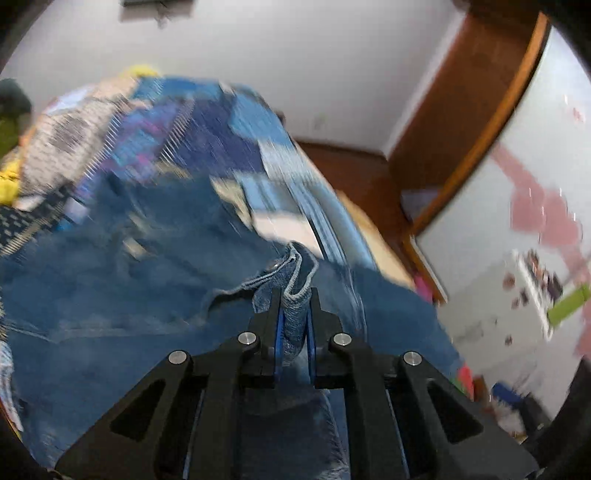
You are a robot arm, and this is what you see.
How far back from the lens is the point at (373, 291)? I need it in centimetres.
=> Measured from the camera, the point at (373, 291) is 28.9 centimetres away.
I want to know how far the point at (377, 133) is from the camera. I need it in centimetres.
=> The depth of the point at (377, 133) is 184.0 centimetres.
How far away does the point at (176, 219) sit from the point where this was shot? I need it in centimetres.
=> Along the camera's viewing axis, the point at (176, 219) is 24.0 centimetres out.
Of the point at (244, 252) and the point at (386, 130), which has the smaller depth?
=> Measured from the camera, the closer of the point at (244, 252) and the point at (386, 130) is the point at (244, 252).
Work out how far the point at (330, 376) is from the camera's viewpoint. I need it in centimetres.
=> The z-distance from the camera to the point at (330, 376) is 6.2 centimetres.
Let me know whether the point at (409, 147) is farther from the camera than 270 centimetres.
=> No.
How far apart are the point at (176, 219) and the point at (409, 147) in real space, point to point? I need it in centimetres.
=> Measured in 3D, the distance from the point at (176, 219) to the point at (409, 147) is 202.1 centimetres.
